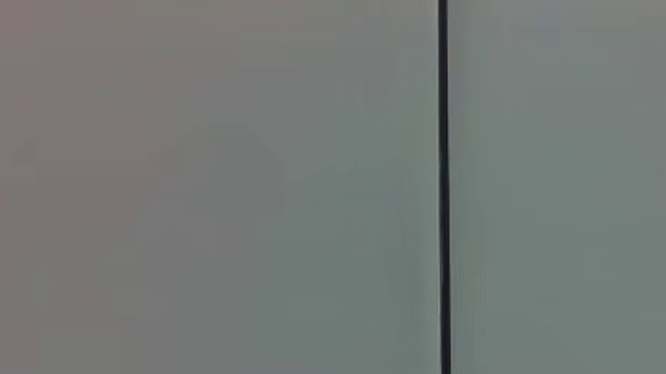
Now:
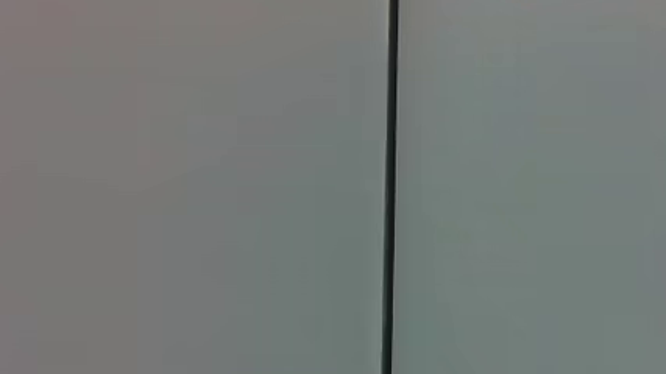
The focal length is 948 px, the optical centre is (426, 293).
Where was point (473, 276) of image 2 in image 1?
[527, 260]
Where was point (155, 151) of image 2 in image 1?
[220, 150]
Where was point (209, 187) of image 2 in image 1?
[272, 182]
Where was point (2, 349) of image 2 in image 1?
[83, 341]
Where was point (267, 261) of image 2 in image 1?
[329, 251]
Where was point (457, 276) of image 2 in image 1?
[511, 261]
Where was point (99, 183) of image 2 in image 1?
[168, 181]
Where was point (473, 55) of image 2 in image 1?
[521, 46]
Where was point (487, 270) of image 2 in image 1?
[540, 254]
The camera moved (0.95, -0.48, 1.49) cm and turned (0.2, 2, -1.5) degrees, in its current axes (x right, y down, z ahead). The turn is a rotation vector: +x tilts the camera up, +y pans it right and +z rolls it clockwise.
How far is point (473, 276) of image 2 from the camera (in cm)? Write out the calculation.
Match in image 1: (527, 260)
Lens distortion: small
Without the rotation = (527, 260) rotated by (-0.2, -2, 1.5) degrees = (494, 266)
Disparity in x = 494 - 473 = 21 px
Pixels from centre = 494 - 426 = 68 px
Depth = (focal length * move right - pixels from centre * move ahead) / disparity = (948 * 0.95 - 68 * 1.49) / 21 = (900.6 - 101.32) / 21 = 799.28 / 21 = 38.1 cm
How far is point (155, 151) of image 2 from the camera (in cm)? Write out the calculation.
Match in image 1: (220, 150)
Lens distortion: small
Without the rotation = (220, 150) rotated by (-0.2, -2, 1.5) degrees = (189, 146)
Disparity in x = 189 - 155 = 34 px
Pixels from centre = 189 - 426 = -237 px
Depth = (focal length * move right - pixels from centre * move ahead) / disparity = (948 * 0.95 - (-237) * 1.49) / 34 = (900.6 - (-353.13)) / 34 = 1253.73 / 34 = 36.9 cm
